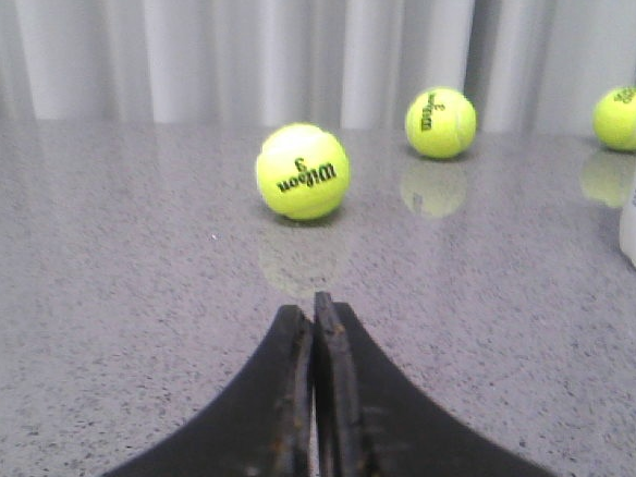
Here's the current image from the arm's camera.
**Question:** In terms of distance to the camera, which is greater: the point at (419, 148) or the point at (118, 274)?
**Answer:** The point at (419, 148)

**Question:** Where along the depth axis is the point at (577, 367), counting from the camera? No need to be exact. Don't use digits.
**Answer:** Twenty-five centimetres

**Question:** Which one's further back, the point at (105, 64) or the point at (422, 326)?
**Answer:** The point at (105, 64)

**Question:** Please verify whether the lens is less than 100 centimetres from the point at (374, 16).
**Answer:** Yes

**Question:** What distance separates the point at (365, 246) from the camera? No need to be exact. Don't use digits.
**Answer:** Thirty-six centimetres

